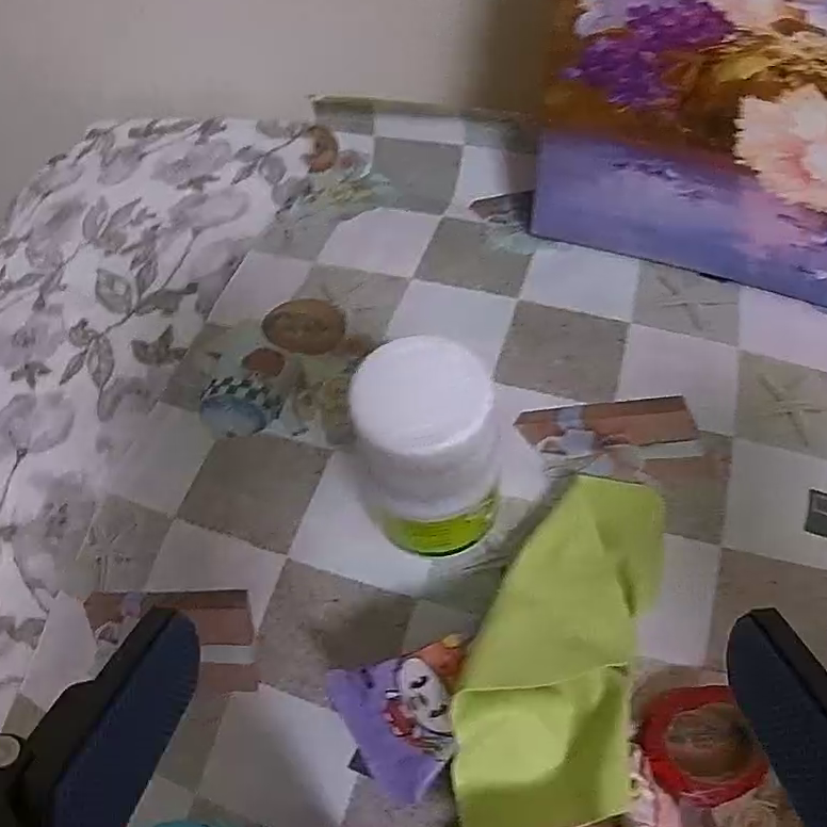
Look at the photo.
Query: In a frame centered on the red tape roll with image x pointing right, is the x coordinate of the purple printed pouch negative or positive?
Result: Negative.
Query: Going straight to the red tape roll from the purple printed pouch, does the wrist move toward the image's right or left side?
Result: Right.
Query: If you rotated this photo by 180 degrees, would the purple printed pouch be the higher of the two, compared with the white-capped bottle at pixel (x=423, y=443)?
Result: Yes.
